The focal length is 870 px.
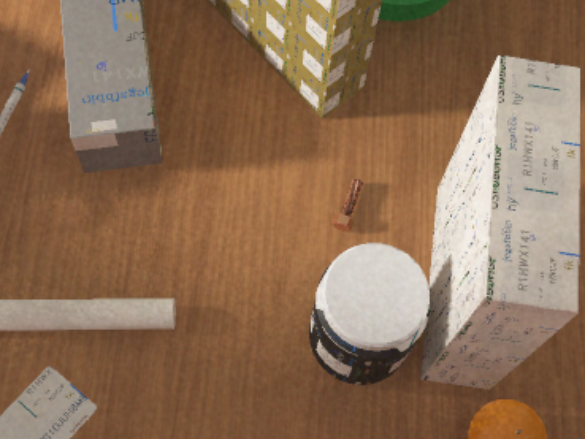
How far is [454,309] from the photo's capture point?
0.614m

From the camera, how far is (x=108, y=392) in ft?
2.332

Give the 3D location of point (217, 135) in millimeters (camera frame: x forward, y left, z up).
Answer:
(804, 68, 78)

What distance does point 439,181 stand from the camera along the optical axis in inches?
31.28

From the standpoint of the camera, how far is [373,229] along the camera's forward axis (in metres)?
0.774

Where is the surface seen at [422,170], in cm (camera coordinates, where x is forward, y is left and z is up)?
(79.8, -12.0, 4.5)

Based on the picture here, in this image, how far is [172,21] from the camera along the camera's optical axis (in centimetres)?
85.1

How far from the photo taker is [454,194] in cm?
69.0

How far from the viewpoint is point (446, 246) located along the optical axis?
69.2 cm

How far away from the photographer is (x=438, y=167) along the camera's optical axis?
2.625 feet

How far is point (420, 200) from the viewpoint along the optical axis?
0.786 m
